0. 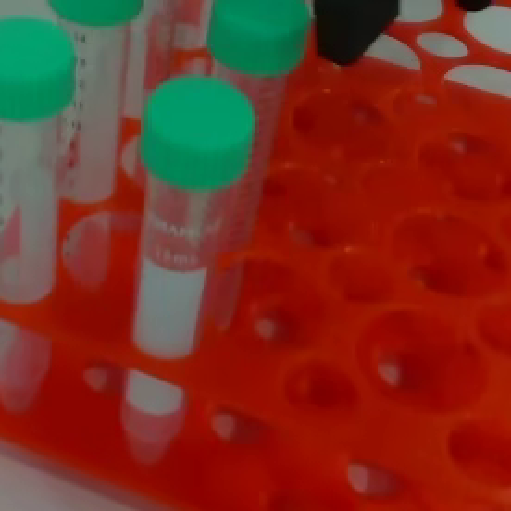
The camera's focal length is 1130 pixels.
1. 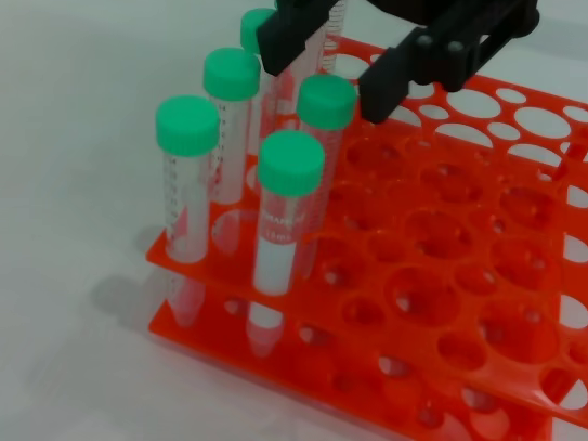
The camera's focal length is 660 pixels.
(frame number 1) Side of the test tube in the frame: left.
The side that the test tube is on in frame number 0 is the left.
